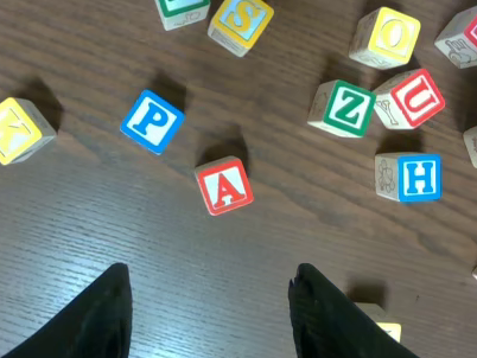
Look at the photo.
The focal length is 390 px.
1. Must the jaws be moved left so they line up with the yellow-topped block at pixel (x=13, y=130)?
Yep.
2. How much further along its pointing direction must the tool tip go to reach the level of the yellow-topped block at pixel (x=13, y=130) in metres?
0.139 meters.
